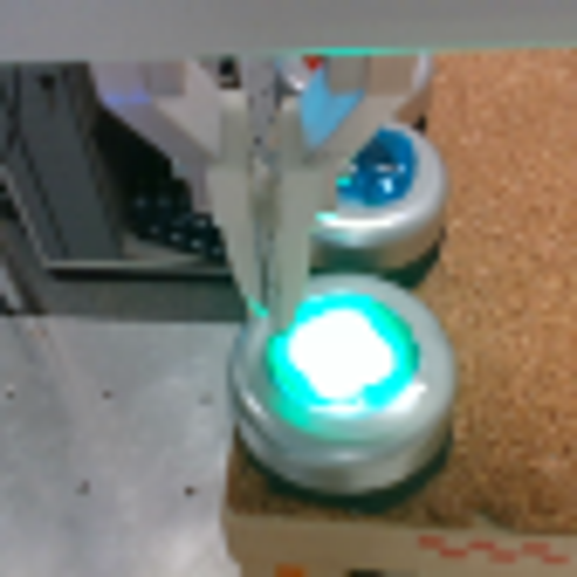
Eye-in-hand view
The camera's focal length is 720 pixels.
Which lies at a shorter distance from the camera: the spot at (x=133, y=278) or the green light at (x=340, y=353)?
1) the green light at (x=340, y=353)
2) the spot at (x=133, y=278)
1) the green light at (x=340, y=353)
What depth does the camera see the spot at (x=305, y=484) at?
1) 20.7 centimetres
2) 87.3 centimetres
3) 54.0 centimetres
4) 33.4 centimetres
1) 20.7 centimetres
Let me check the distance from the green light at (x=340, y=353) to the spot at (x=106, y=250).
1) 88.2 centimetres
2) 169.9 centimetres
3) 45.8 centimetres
2) 169.9 centimetres
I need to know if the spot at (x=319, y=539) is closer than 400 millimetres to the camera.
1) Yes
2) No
1) Yes
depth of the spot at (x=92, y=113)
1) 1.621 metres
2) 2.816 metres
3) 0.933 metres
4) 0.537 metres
1) 1.621 metres
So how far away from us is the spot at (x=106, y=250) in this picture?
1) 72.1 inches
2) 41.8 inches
1) 72.1 inches
